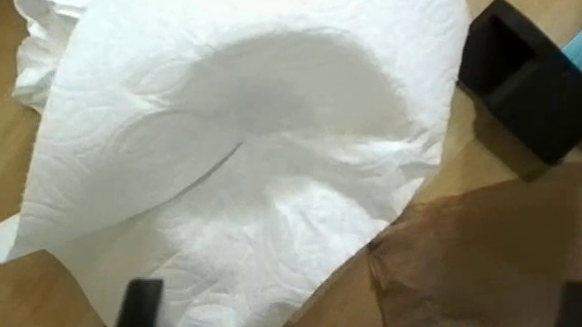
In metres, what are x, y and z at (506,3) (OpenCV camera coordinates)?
(0.112, -0.083, 0.410)

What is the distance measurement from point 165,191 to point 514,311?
0.29 m

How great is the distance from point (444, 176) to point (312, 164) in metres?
0.16

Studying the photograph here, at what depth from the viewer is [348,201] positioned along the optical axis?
332mm

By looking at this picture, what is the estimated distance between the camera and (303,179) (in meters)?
0.33

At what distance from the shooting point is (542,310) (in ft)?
1.68

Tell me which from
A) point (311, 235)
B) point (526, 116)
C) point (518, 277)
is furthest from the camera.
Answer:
point (518, 277)

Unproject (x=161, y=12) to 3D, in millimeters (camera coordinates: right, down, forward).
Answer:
(-51, -58, 287)

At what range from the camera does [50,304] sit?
0.45 meters

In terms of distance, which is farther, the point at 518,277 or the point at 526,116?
the point at 518,277

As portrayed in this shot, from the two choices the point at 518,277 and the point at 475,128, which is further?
the point at 518,277

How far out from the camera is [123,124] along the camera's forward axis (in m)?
0.29

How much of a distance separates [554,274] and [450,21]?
24.2cm

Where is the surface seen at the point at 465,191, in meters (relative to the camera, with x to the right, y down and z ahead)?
(0.107, 0.018, 0.472)

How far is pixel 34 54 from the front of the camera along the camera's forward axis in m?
0.36

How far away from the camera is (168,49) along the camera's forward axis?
285 millimetres

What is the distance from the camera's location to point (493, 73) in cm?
42.9

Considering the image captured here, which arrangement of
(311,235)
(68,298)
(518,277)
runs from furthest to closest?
(518,277)
(68,298)
(311,235)

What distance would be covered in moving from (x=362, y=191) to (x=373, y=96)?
1.68 inches

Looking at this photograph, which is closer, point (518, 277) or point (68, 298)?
point (68, 298)

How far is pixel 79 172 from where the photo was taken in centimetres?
28.7

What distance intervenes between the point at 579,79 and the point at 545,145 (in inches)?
1.56

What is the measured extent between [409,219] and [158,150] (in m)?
0.21
